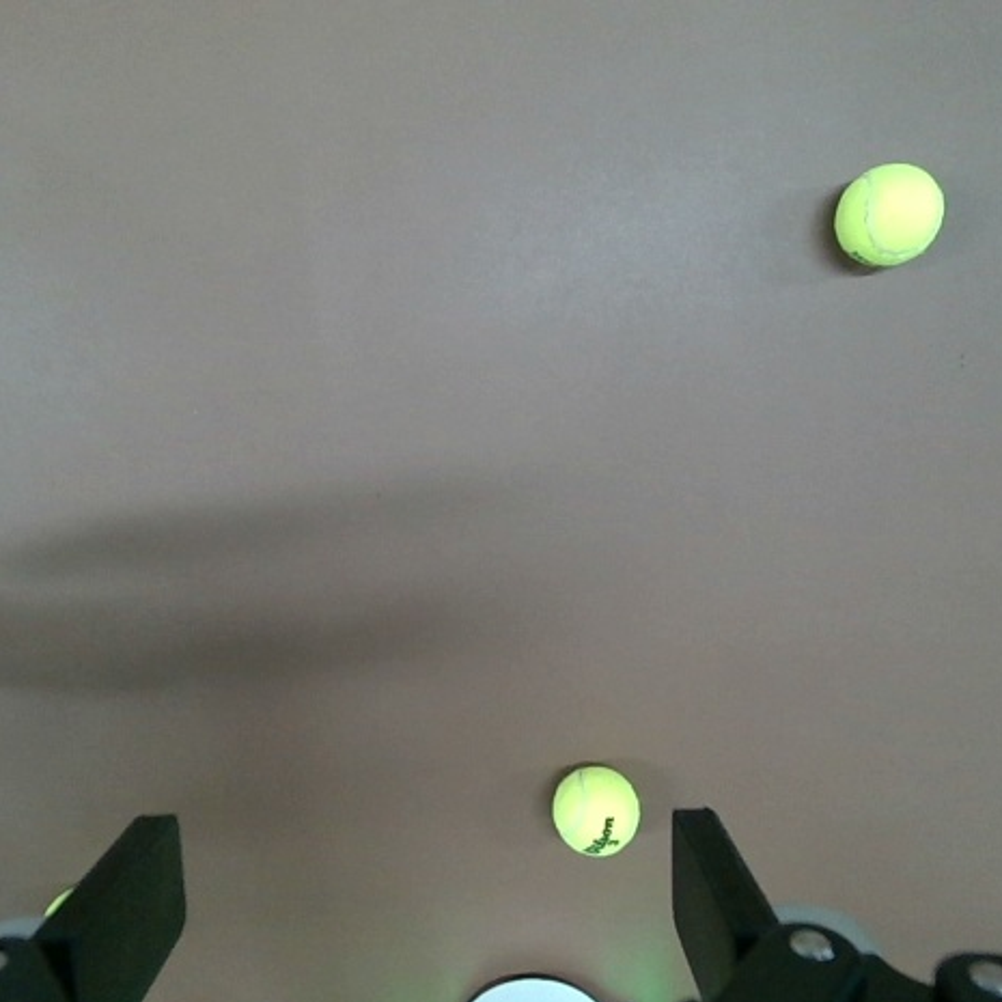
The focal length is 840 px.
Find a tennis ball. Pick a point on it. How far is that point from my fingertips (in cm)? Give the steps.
Where the fingertips would meet: pixel (428, 824), depth ~ 16.4 cm
Tennis ball: pixel (888, 220), depth ~ 54.1 cm
Forward = object depth - fingertip depth = 54.1 - 16.4 = 37.7 cm
Right of the fingertips ~ 27.6 cm
Down from the fingertips ~ -25.6 cm
Distance = sqrt(forward**2 + right**2 + down**2) = sqrt(37.7**2 + 27.6**2 + (-25.6)**2) = 53.3 cm
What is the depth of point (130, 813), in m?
0.707
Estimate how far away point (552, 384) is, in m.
0.622
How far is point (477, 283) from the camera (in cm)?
60.9
